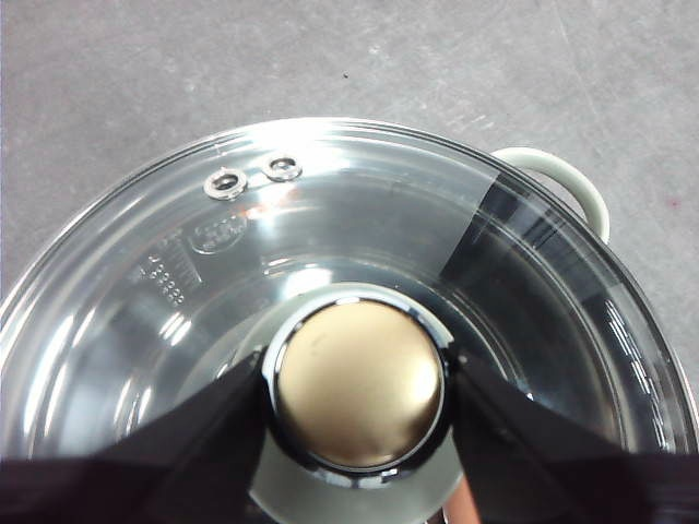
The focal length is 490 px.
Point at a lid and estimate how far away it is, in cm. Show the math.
Position in the image: (139, 306)
Edge pixels: (14, 289), (634, 283)
Size in pixels = √((634 − 14)² + (289 − 283)²) = 620 px
True size ≈ 23.9 cm
Distance from the camera = focal length × true size ÷ size in pixels = 490 × 23.9 ÷ 620 = 18.9 cm
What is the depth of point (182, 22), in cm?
44.0
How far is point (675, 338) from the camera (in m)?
0.343
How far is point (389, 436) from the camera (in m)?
0.103
